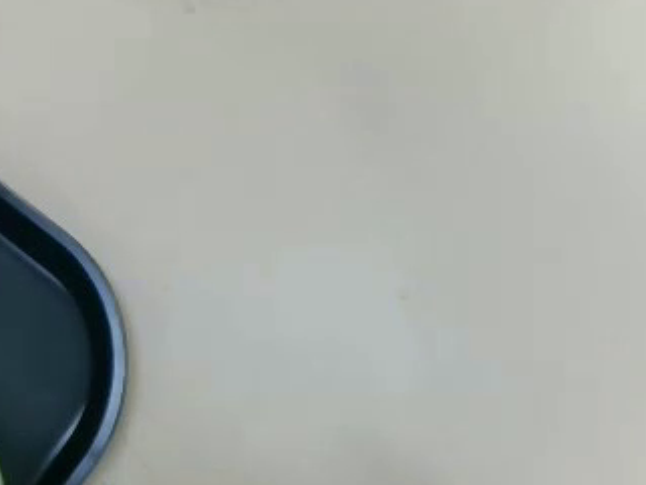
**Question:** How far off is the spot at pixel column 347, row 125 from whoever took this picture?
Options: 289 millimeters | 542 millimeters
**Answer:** 289 millimeters

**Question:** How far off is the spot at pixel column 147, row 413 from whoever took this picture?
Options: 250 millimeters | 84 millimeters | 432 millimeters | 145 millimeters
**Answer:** 250 millimeters

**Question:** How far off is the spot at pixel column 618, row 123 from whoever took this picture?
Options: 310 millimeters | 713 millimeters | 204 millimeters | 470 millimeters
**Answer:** 310 millimeters

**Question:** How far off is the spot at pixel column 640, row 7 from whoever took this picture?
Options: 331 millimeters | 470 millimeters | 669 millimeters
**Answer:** 331 millimeters

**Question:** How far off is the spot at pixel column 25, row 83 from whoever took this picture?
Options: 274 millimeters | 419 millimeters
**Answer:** 274 millimeters

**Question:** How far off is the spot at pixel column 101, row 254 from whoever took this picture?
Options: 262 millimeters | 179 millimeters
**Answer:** 262 millimeters

